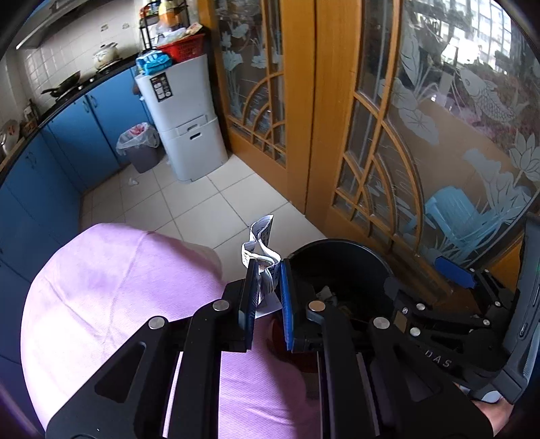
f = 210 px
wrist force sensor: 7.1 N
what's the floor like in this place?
it's covered in pale square tiles.
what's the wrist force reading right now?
it's 7.1 N
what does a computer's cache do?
it keeps recently or often used data close by so it can be fetched faster.
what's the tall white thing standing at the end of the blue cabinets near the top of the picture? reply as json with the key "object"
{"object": "plastic drawer unit"}
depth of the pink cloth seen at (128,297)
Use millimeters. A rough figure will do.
186mm.
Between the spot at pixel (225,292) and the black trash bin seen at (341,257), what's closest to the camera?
The spot at pixel (225,292).
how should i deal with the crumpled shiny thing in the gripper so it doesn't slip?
keep a light but steady grip on it and move slowly until you're ready to let go.
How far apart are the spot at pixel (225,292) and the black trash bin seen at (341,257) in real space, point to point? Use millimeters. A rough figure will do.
353mm.
